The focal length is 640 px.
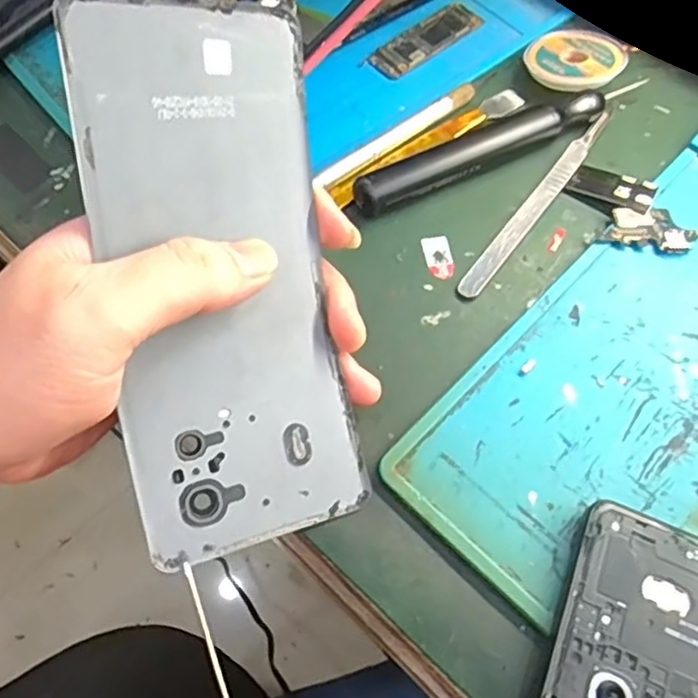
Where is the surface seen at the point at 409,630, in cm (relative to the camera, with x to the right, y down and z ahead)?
(1.9, 8.9, 20.2)

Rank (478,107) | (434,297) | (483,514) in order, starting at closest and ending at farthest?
(483,514) → (434,297) → (478,107)

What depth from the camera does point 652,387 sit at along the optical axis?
0.777 ft

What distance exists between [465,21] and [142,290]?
0.799ft

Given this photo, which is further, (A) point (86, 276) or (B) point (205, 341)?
(B) point (205, 341)

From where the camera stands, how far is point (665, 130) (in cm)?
29.6

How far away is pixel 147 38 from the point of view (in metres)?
0.166

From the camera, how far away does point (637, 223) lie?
267mm

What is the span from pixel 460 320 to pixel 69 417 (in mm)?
149

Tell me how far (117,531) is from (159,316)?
907 mm

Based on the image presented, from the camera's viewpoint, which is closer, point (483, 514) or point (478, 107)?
point (483, 514)

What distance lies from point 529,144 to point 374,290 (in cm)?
10.1

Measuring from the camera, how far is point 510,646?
19.9 cm

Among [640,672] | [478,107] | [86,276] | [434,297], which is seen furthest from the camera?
[478,107]

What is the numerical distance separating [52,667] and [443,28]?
56.2cm

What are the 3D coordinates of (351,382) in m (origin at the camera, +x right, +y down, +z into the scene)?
(0.001, 0.012, 0.221)

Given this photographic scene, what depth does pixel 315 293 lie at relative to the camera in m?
0.217

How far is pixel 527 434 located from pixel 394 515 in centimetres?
5.6

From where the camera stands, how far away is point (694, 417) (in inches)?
9.13

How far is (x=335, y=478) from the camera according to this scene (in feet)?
0.716

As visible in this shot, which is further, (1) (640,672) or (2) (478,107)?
(2) (478,107)

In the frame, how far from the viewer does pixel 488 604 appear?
0.206 m

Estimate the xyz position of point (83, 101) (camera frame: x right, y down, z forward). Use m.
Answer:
(-0.066, -0.061, 0.158)
